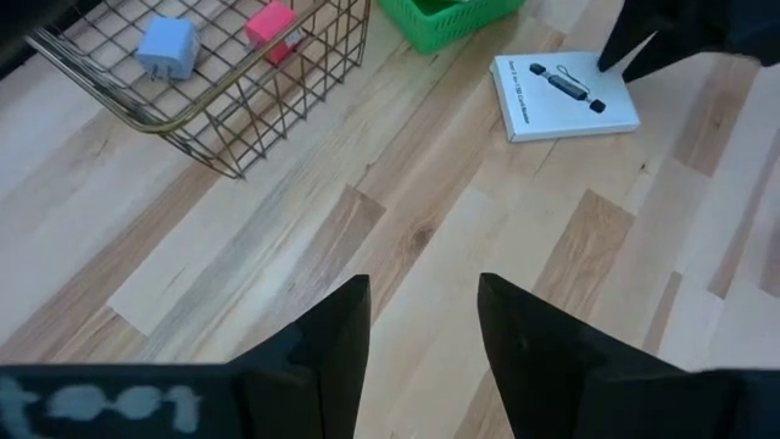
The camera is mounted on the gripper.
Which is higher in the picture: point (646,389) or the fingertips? the fingertips
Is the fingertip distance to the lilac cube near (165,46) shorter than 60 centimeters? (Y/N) Y
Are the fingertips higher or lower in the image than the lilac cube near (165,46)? lower
